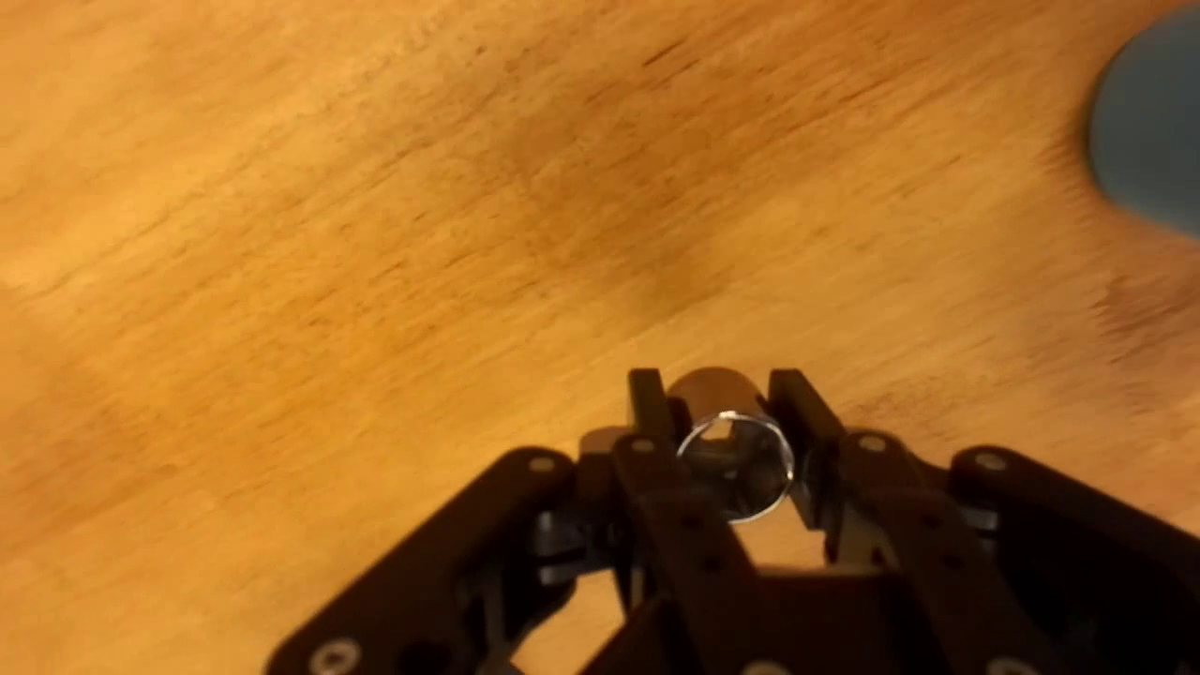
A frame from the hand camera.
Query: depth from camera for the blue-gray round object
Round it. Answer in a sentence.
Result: From the viewpoint of this photo, the blue-gray round object is 16 centimeters away.
